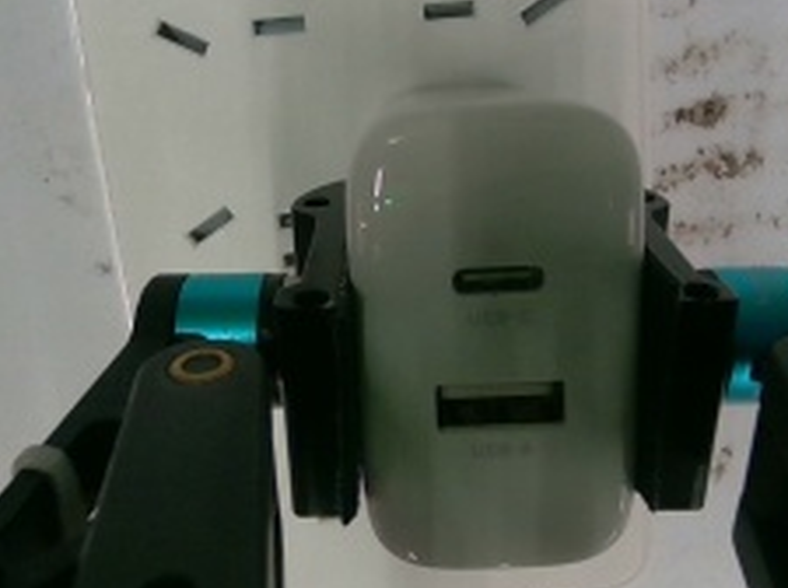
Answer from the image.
**With the gripper opened to 2 cm, will the white USB charger @ (495, 327) fit between the fingers?
(1) No (2) Yes**
1

**how long is the white USB charger @ (495, 327)
(1) 37.6 cm (2) 19.8 cm (3) 5.5 cm (4) 10.4 cm**
3

**how far away is the white USB charger @ (495, 327) from the power strip @ (232, 36)
(1) 5.9 cm (2) 12.3 cm**
1

**Give the depth of the power strip @ (232, 36) relative to the camera.
(1) 11.2 cm (2) 18.0 cm**
1

**The white USB charger @ (495, 327) — depth?
(1) 8.6 cm (2) 4.4 cm**
1

